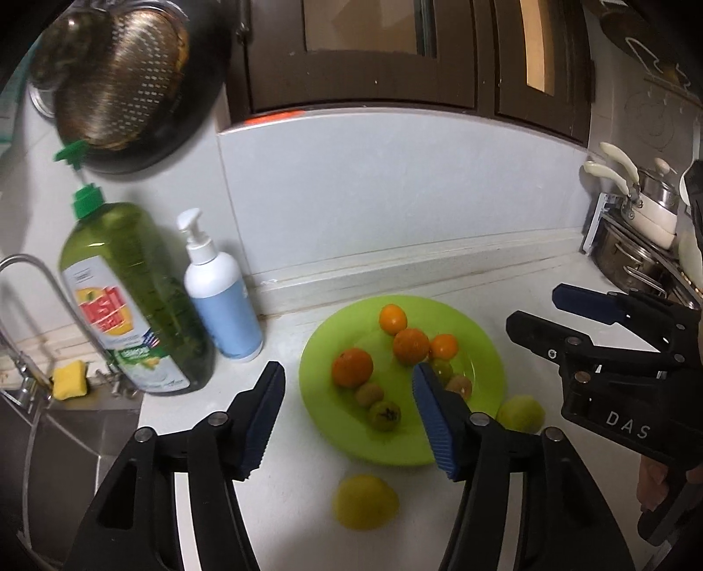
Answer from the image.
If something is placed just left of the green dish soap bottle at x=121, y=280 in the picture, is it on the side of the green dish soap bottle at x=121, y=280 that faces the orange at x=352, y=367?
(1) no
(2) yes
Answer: (1)
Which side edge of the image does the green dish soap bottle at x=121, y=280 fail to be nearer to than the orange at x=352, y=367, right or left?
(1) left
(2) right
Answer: (2)
